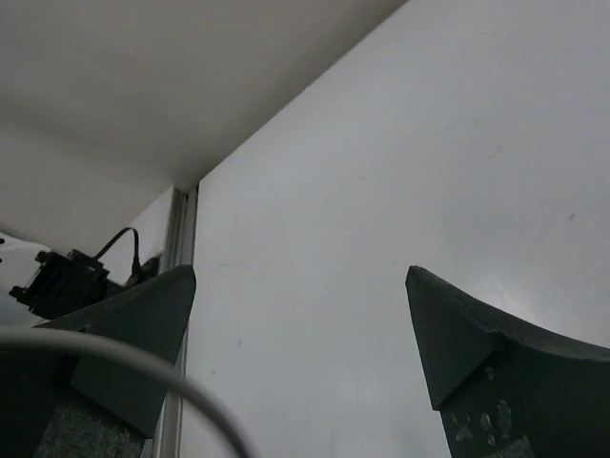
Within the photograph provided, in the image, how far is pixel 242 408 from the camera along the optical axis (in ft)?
1.072

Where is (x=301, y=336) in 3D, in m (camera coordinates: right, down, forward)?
(-0.010, 0.097, 0.330)

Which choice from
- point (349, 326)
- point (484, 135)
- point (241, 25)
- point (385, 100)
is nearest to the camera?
point (349, 326)

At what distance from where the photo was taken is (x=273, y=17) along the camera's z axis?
0.599 metres

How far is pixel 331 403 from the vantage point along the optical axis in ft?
0.906

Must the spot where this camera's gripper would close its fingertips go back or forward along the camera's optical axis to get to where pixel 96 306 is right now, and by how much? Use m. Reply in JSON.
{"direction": "back", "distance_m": 0.050}

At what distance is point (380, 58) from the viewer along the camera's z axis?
0.518 m

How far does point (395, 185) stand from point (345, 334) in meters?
0.149

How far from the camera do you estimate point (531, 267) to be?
23.9cm

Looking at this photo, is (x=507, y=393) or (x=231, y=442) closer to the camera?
(x=507, y=393)

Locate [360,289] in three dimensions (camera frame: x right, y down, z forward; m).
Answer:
(0.040, 0.054, 0.318)

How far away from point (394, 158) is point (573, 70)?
0.538 ft

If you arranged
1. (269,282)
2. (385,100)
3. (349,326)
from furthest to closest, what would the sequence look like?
1. (385,100)
2. (269,282)
3. (349,326)

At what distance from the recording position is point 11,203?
0.713m

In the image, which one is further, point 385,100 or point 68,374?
point 385,100

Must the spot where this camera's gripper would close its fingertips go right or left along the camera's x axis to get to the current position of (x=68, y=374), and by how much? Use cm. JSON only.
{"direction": "left", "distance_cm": 4.3}

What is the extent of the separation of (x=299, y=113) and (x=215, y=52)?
18.2 cm

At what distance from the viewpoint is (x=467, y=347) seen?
9.1 centimetres

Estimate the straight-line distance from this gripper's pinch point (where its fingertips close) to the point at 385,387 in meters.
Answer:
0.152

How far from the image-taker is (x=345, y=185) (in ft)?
1.342

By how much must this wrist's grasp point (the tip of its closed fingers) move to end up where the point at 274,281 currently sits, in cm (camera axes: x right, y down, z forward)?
(-3.5, 3.9, 24.6)

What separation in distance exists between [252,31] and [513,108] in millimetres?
450

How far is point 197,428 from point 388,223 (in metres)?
0.261

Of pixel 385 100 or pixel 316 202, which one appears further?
pixel 385 100

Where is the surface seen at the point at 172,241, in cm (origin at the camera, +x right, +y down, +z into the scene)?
(-23.7, 2.6, 62.6)

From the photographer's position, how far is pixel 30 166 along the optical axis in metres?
0.678

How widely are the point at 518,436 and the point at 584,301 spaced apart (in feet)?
0.595
